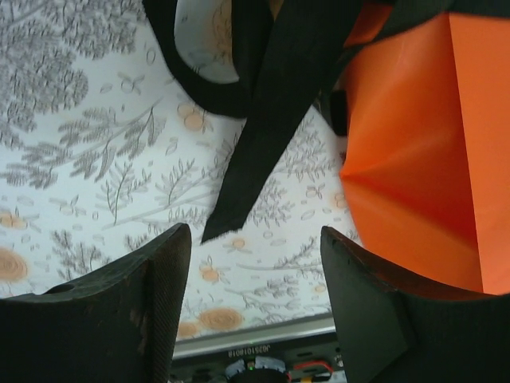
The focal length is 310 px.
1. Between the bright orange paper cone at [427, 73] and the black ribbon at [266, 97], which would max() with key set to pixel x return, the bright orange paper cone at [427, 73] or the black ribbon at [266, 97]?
the bright orange paper cone
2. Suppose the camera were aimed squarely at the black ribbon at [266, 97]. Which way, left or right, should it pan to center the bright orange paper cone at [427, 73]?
right
